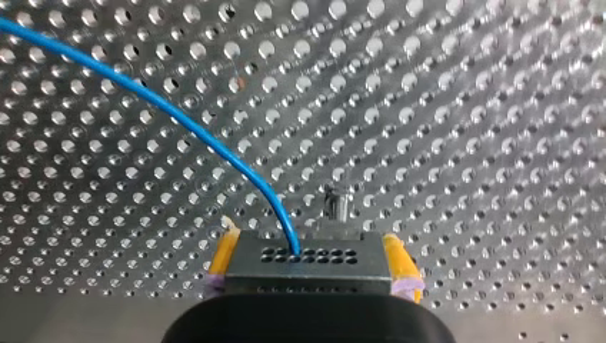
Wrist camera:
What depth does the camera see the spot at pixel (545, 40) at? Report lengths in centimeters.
23 cm
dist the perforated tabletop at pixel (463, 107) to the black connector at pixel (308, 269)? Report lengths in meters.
0.18 m
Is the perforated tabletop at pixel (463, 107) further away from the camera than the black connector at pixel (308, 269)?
yep
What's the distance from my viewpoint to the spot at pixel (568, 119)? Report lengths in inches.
10 in
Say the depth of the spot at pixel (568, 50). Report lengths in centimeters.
23 cm
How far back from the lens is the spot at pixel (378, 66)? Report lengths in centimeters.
24 cm
